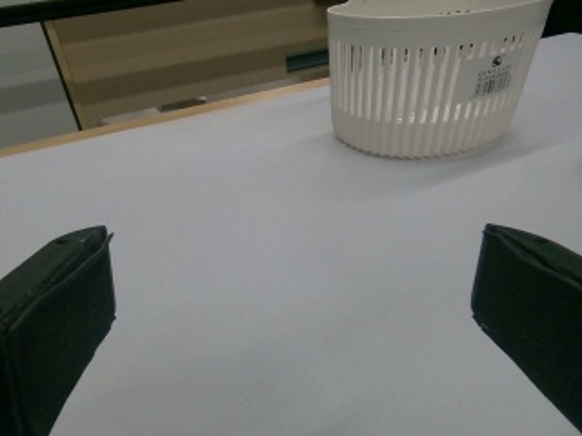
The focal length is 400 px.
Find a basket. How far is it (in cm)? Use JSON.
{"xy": [431, 57], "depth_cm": 25.4}
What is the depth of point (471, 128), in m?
0.29
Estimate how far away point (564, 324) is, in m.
0.07
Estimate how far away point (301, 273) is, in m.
0.21
